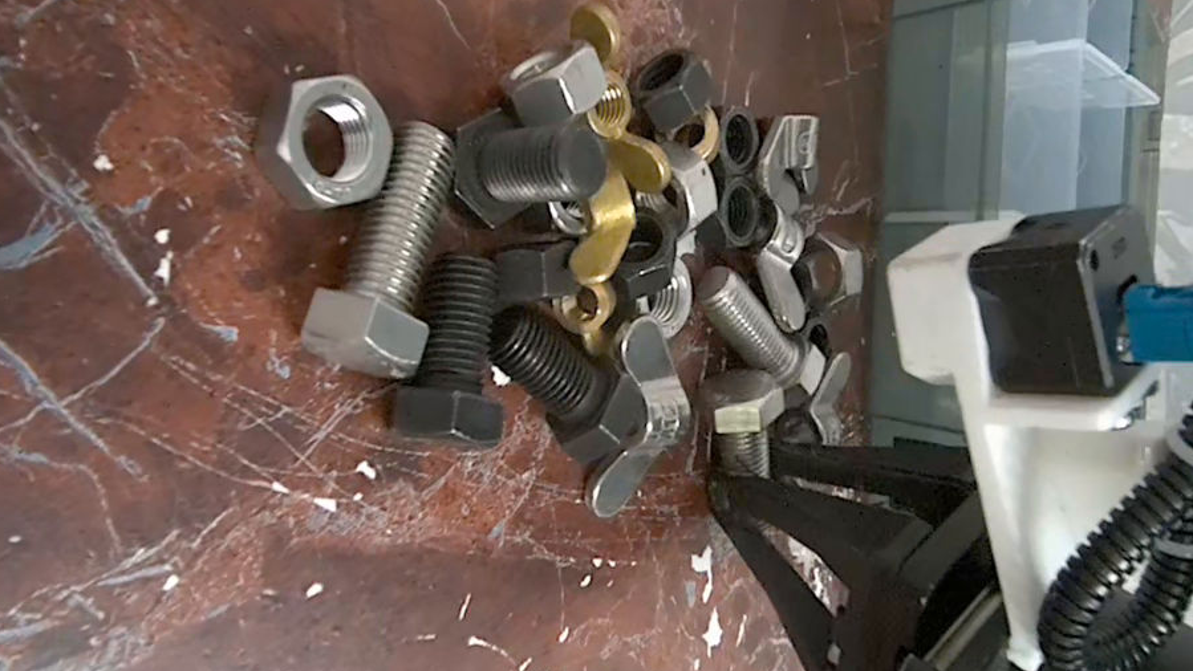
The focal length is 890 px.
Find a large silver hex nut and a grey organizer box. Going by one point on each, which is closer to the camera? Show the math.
Large silver hex nut: pixel (339, 92), depth ≈ 17.9 cm
Grey organizer box: pixel (1047, 86), depth ≈ 37.8 cm
Compare the depths: 17.9 < 37.8
Closer: large silver hex nut
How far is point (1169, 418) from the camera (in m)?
0.19
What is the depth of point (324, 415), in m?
0.19
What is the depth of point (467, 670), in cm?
22.3
